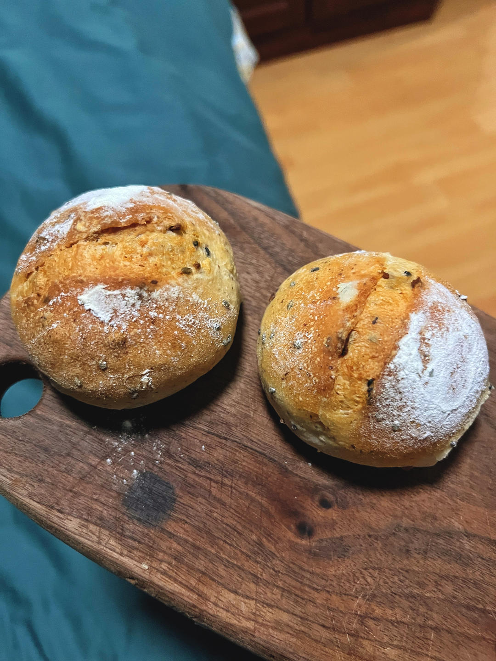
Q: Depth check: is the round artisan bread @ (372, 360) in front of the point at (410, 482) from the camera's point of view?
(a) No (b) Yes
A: (b) Yes
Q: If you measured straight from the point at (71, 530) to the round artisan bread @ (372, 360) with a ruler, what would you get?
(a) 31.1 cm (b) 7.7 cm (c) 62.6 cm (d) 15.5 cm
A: (d) 15.5 cm
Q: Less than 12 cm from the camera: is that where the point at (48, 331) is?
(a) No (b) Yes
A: (a) No
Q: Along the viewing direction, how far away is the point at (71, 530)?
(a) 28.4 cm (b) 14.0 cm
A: (a) 28.4 cm
